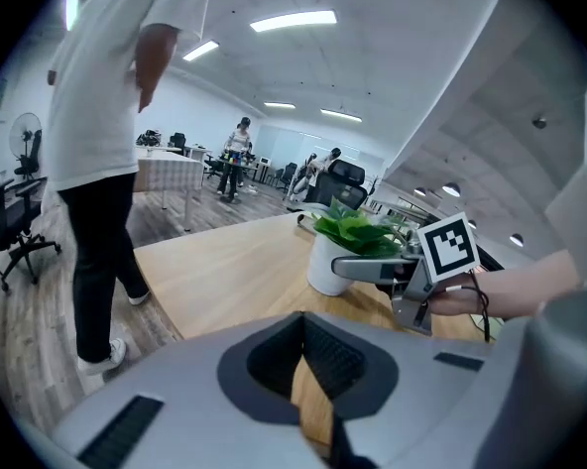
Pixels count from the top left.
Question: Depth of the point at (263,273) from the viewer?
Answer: 0.26 m.

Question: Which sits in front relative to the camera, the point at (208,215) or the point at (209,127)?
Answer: The point at (208,215).

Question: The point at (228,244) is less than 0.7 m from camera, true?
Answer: Yes.

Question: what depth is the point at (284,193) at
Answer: 5.12 m.

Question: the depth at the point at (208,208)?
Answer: 2.18 m.

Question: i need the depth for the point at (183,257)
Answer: 0.22 m.

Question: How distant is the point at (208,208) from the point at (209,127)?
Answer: 4.02 m.

